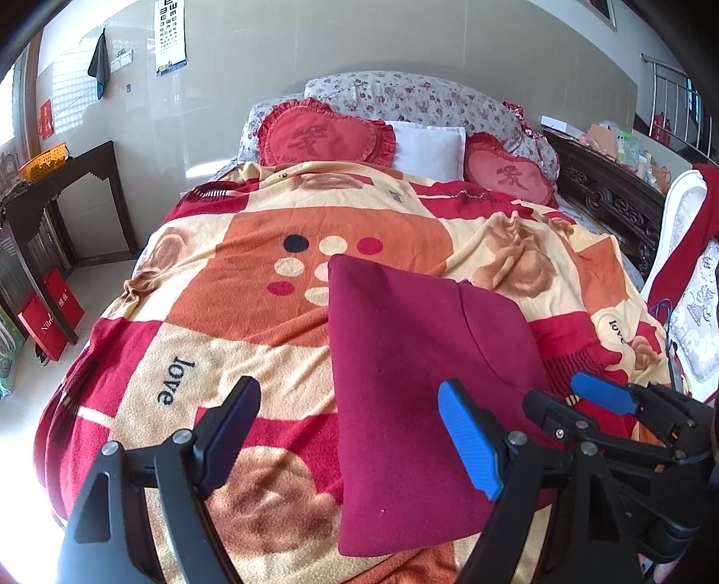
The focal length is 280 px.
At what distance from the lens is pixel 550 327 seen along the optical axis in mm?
290

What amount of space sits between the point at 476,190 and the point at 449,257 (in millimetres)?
323

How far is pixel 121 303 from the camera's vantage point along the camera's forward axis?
290mm

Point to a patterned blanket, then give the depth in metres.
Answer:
[251,287], 0.318 metres

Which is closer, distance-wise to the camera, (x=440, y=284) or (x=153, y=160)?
(x=440, y=284)

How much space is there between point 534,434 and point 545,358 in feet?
0.492

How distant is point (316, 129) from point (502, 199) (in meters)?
0.577

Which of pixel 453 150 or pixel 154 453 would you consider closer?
pixel 154 453

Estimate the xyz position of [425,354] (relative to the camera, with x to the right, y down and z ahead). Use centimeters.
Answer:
(6.2, 3.8, 21.1)

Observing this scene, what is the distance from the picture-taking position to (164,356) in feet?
0.767

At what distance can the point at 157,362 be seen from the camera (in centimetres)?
22.6

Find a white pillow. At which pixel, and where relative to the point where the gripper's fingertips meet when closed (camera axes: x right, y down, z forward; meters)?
(431, 146), offset (0.271, -0.553, 0.619)

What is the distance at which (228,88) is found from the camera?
885 millimetres

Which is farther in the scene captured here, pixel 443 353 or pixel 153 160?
pixel 153 160

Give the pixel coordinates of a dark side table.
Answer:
(67,188)

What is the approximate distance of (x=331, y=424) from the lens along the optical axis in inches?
8.60

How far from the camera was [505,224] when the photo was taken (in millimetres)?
401

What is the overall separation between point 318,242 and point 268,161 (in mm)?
586

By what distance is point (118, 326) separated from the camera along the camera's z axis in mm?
254

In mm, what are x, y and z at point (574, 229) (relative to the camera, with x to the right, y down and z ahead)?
(586, -201, 510)

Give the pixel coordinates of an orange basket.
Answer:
(43, 160)
